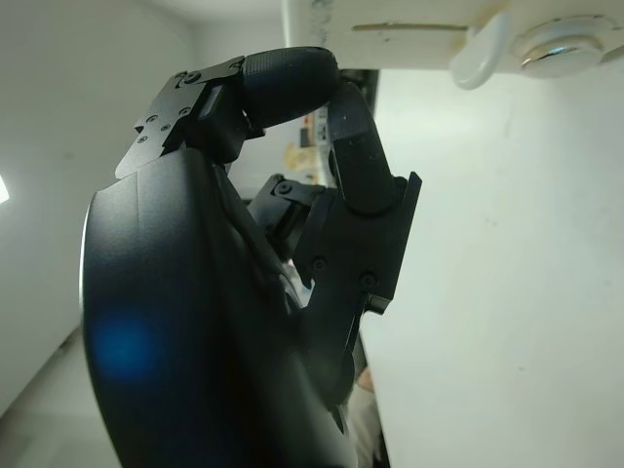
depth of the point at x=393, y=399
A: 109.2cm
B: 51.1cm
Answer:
B
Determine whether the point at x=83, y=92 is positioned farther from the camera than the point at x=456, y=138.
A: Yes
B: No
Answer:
A
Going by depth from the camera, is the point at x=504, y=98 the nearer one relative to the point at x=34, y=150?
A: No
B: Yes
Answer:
B
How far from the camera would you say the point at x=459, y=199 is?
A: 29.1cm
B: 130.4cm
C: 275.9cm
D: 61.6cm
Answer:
A
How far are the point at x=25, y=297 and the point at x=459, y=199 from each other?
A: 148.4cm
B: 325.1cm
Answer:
B
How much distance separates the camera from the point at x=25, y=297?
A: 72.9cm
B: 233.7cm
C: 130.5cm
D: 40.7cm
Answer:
B
